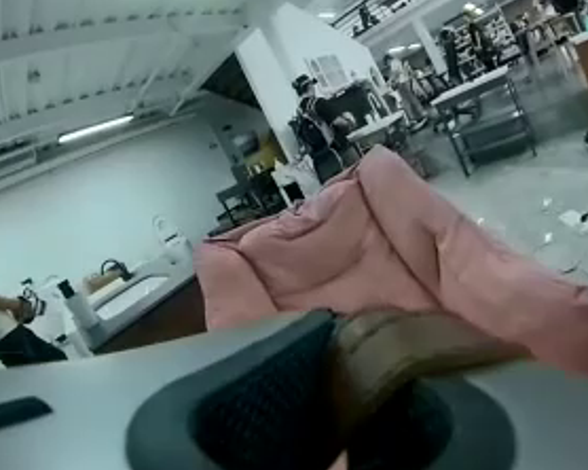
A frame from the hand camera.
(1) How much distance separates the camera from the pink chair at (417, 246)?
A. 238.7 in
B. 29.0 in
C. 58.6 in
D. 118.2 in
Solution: B. 29.0 in
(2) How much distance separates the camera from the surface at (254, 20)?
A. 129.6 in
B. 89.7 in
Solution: A. 129.6 in
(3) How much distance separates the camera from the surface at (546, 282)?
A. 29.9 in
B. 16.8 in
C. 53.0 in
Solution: B. 16.8 in
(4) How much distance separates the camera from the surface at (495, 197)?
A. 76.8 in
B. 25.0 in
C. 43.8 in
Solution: A. 76.8 in
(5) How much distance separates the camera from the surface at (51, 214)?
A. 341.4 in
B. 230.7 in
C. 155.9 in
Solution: C. 155.9 in
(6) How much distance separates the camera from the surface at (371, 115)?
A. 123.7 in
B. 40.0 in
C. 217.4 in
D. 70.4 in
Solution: A. 123.7 in
